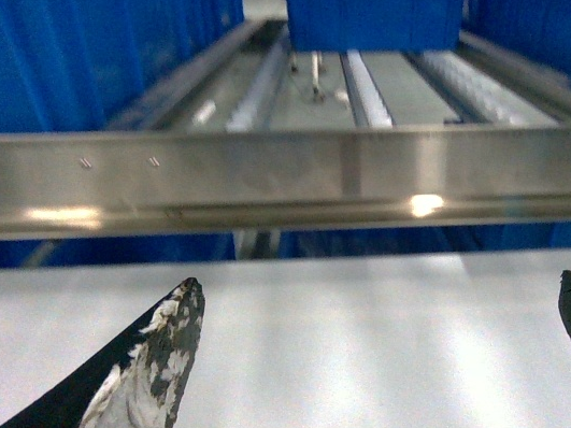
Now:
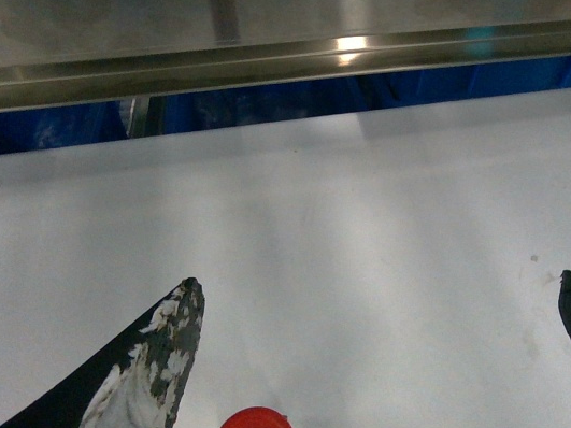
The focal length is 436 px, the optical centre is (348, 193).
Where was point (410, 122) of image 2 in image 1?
[505, 263]
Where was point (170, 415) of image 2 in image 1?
on the gripper
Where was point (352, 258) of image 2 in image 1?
[459, 370]
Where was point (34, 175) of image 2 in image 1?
[215, 277]
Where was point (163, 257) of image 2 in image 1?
[308, 350]
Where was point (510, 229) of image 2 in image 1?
out of view
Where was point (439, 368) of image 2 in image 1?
out of view
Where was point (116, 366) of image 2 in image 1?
on the gripper
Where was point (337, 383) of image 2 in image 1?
out of view
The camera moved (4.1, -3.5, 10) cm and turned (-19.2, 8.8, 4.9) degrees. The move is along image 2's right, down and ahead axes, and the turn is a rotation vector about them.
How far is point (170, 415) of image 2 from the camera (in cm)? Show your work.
Same point in image 1: it moves with the camera, so can't triangulate
Depth ≈ 8.4 cm
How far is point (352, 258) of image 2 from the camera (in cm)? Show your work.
Same point in image 1: (459, 370)
Lens distortion: small
With the camera's turn undone = (459, 370) rotated by (19.2, -8.8, -4.9) degrees = (392, 206)
Disparity in y = 206 − 258 = -52 px
Pixels from centre = 206 − 193 = 13 px
Depth = (focal length × move down − pixels from centre × move ahead) / disparity = (436 × (-3.5) − 13 × 10) / (-52) = (-1526 − 130) / (-52) = -1656 / (-52) = 31.8 cm
